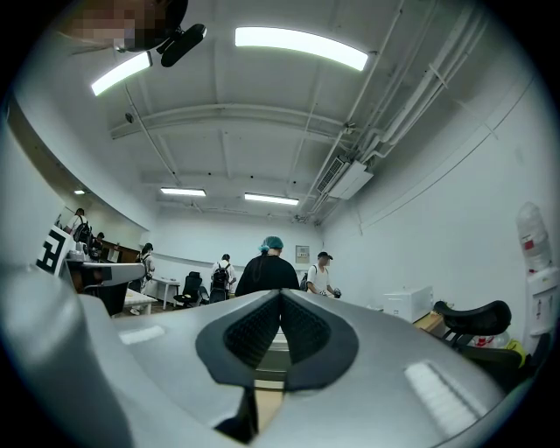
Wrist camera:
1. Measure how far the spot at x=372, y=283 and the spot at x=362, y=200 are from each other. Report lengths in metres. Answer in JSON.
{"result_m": 1.72}
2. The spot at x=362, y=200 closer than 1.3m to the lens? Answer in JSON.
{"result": false}
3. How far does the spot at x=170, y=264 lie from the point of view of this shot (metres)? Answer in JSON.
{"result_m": 3.35}
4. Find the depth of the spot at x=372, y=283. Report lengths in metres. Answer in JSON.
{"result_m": 2.06}
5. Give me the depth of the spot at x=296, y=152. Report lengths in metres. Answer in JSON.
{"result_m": 2.51}
